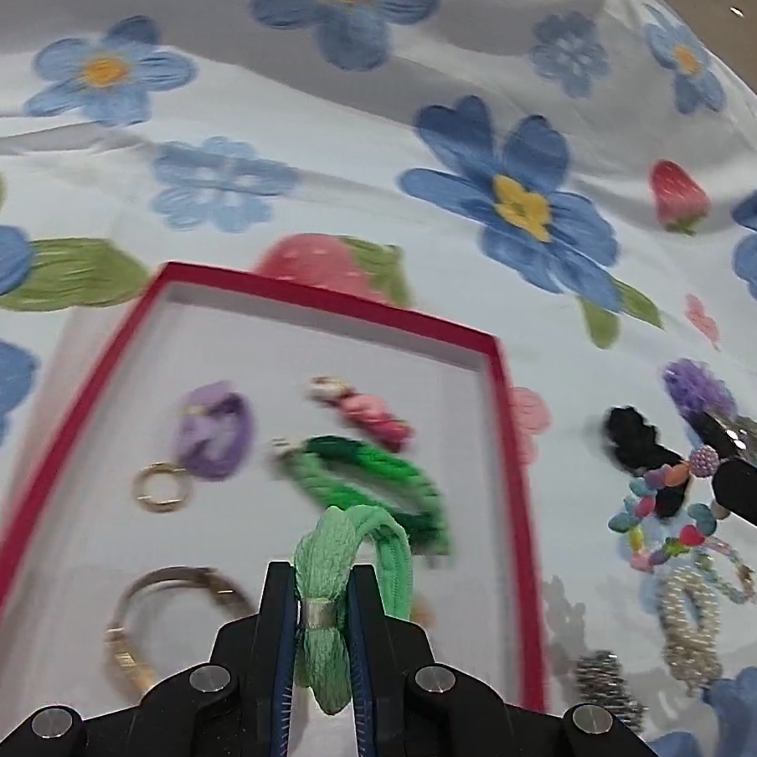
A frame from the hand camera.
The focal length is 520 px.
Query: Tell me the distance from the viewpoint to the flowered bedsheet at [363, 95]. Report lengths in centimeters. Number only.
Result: 41.3
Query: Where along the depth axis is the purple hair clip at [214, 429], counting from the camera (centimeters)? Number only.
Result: 24.7
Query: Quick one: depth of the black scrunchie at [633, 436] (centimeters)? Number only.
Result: 30.6
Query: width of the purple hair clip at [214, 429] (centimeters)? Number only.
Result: 3.6
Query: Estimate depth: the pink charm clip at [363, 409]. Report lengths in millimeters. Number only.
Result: 270
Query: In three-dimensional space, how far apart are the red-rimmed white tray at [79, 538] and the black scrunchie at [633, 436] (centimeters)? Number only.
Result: 33.5
